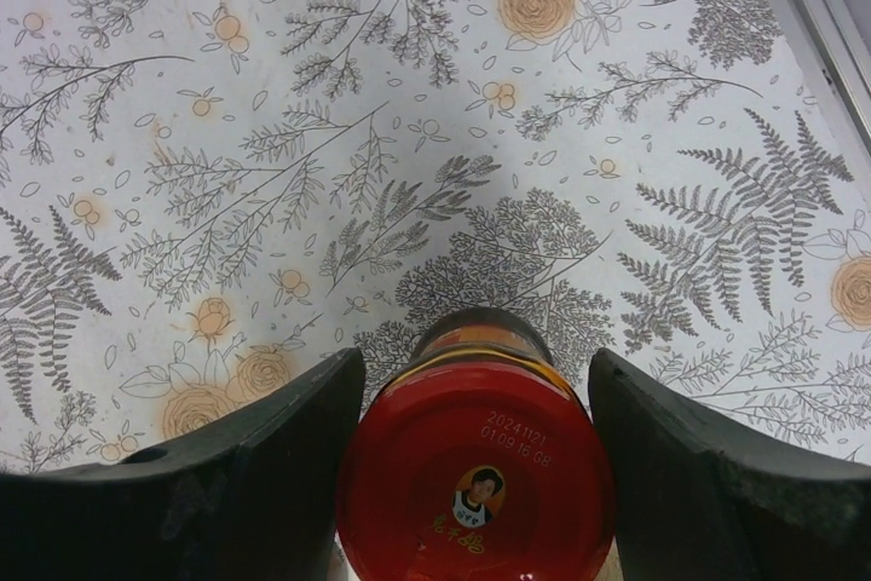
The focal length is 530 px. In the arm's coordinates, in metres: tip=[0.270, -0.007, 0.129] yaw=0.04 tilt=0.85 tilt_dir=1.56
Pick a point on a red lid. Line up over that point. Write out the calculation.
Red lid: at (478, 475)
Where the gripper would land: (475, 361)
Offset right in the picture ≈ -0.001 m
Offset up in the picture ≈ -0.016 m
Picture right, in the arm's axes = (cos(yaw), sin(yaw)) = (cos(0.04), sin(0.04)) = (0.999, 0.040)
Picture up, in the arm's axes = (-sin(yaw), cos(yaw)) = (-0.040, 0.999)
Move = offset right * picture right + offset up * picture up = -0.001 * (0.999, 0.040) + (-0.016) * (-0.040, 0.999) = (0.000, -0.016) m
Target = tip + move = (0.270, -0.007) + (0.000, -0.016) = (0.270, -0.023) m
Distance to move = sqrt(0.000^2 + (-0.016)^2) = 0.016 m
Lined up before moving (within 0.02 m)? 0.016 < 0.02, so yes
